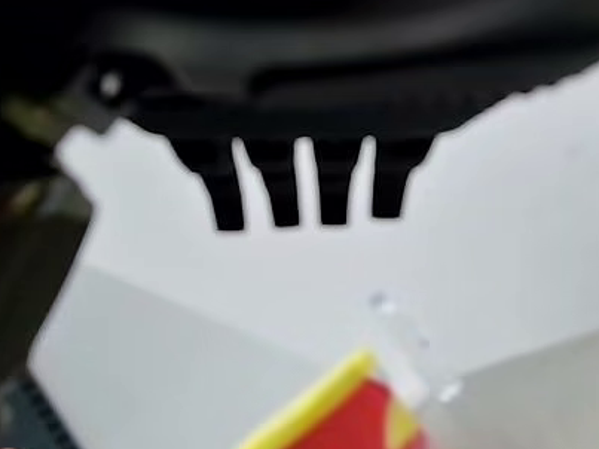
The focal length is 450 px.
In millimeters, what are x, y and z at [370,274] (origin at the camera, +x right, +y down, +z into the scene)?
(137, 96, 858)

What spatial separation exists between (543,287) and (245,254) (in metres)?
0.64

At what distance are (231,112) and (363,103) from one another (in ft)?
0.07

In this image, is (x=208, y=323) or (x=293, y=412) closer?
(x=293, y=412)

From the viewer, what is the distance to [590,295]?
952 mm

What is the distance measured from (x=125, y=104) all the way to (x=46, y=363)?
770mm

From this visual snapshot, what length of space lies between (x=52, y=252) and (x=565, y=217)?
113.7cm

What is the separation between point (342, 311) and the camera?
824 millimetres

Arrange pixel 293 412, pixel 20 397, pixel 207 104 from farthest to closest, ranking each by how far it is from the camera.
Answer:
pixel 20 397 → pixel 293 412 → pixel 207 104

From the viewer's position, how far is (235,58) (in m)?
0.06

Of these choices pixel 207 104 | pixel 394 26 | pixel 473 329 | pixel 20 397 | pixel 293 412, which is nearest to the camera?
pixel 394 26

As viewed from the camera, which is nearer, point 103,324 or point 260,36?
point 260,36

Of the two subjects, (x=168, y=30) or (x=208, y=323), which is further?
(x=208, y=323)

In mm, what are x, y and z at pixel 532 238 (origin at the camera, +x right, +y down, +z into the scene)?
(520, 32, 970)

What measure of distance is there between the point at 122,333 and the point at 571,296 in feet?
2.94

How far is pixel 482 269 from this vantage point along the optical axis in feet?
3.01

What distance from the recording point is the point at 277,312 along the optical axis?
0.80 m

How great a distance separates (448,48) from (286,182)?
3.07 inches

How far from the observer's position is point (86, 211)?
0.09 meters

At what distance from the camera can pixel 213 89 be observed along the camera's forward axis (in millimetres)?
63

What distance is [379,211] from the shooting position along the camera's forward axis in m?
0.13

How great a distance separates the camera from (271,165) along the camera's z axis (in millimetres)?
117

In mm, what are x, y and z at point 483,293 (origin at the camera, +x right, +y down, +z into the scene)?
(379, 143, 901)
